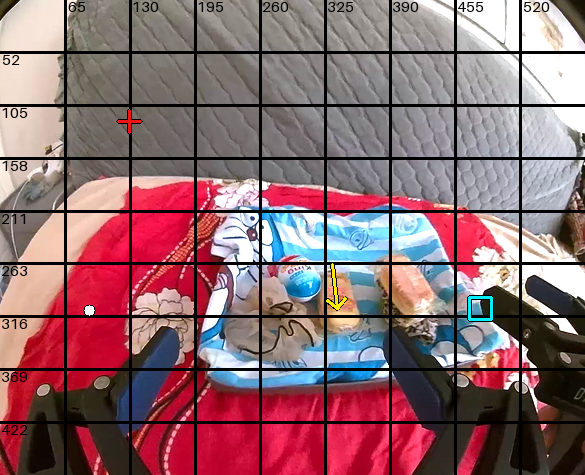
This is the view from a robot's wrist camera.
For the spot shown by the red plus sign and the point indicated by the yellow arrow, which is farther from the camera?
the spot shown by the red plus sign
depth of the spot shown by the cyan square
approximately 22.4 cm
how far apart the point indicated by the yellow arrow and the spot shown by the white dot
approximately 28.1 cm
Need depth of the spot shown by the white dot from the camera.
approximately 20.0 cm
